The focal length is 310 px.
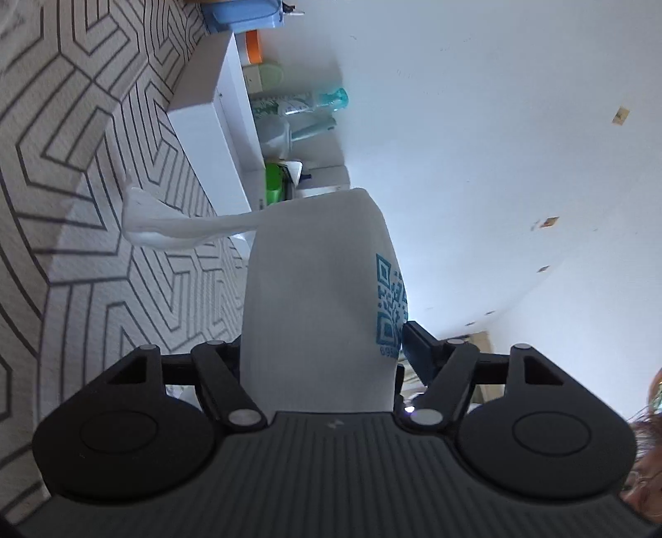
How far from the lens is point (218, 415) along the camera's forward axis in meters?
0.061

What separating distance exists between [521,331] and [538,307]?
36.0cm

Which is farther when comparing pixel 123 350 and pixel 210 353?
pixel 123 350

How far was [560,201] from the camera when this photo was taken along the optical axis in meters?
1.082

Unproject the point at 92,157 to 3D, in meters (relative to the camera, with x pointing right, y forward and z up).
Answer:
(-0.122, 0.114, 0.049)

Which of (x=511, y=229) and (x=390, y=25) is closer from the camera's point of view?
(x=390, y=25)

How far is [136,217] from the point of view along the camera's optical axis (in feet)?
0.464

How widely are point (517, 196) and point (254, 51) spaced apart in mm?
1017

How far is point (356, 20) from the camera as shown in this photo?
433mm

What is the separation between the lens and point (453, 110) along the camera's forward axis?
643 mm

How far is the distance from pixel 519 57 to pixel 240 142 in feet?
2.124

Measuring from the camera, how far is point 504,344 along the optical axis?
2667 millimetres

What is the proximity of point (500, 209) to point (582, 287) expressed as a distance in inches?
51.57

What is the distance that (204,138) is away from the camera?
0.240 m

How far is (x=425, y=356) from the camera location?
0.107 metres

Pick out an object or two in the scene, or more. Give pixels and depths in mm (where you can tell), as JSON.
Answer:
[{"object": "soft white nonwoven shopping bag", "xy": [319, 290]}, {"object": "geometric-lined mat", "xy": [83, 166], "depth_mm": 106}]

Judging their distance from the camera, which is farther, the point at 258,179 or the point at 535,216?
the point at 535,216

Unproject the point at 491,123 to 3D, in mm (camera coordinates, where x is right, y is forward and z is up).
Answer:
(417, 688, 349)
